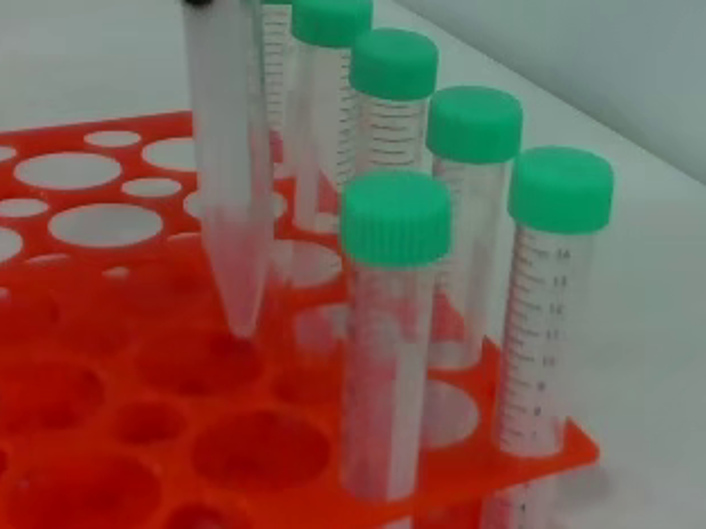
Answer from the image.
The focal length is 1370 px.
How far is the surface at (270, 457) from me, looking through this camera? About 29.2 centimetres.
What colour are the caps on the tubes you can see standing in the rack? Bright green
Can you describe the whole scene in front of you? A red rack with round holes of different sizes sits on a pale surface, holding several clear tubes with screw caps and printed graduation marks. Another clear tube with a pointed bottom hangs above the rack, close to the camera.
what is distance between the test tube near (227, 109) and the surface at (403, 154) About 4.2 centimetres.
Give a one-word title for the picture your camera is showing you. Laboratory
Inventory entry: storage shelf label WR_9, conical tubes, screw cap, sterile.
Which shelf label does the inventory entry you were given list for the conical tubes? The entry lists shelf label WR_9.
